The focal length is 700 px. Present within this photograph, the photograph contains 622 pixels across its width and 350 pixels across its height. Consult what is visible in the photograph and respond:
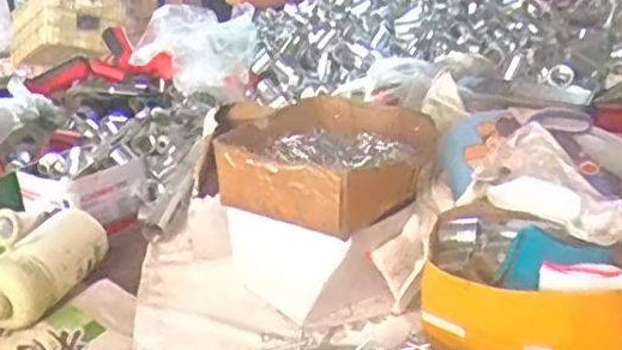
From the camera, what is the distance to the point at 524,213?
55.6 centimetres

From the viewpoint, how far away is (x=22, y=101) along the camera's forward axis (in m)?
0.972

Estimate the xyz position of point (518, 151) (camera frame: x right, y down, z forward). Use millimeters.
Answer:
(175, -20, 589)

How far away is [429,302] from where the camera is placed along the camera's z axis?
0.519m

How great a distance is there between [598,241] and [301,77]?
55.6 centimetres

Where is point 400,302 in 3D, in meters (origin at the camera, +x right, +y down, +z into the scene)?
(0.076, 0.108, 0.588)

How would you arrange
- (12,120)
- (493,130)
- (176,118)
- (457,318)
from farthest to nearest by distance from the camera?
(176,118) → (12,120) → (493,130) → (457,318)

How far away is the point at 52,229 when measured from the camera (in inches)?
26.46

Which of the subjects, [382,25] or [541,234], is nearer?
[541,234]

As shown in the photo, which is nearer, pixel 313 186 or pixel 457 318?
pixel 457 318

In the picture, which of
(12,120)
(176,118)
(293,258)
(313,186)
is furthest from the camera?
(176,118)

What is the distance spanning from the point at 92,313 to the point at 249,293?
0.486 ft

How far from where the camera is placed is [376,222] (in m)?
0.597

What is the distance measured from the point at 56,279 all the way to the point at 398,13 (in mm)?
604

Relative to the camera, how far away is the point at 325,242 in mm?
600

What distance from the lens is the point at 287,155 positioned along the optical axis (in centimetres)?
69.0

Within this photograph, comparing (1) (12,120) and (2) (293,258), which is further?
(1) (12,120)

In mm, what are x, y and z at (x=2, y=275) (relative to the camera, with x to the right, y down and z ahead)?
(-277, 90, 629)

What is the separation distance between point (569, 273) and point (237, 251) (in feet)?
1.086

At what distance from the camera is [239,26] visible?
36.16 inches

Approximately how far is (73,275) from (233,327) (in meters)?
0.178

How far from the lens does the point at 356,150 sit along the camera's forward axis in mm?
702

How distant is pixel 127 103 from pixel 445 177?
557 mm
